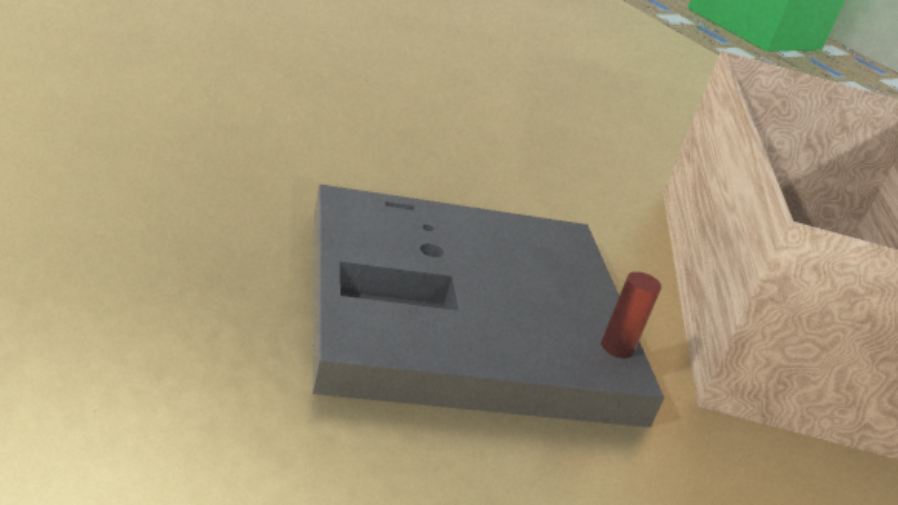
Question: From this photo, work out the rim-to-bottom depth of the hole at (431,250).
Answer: Around 5 millimeters

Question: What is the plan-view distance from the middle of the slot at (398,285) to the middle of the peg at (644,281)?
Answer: Around 89 millimeters

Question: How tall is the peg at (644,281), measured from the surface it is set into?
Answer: Around 32 millimeters

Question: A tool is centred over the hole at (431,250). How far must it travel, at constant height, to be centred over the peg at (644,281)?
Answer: Around 87 millimeters

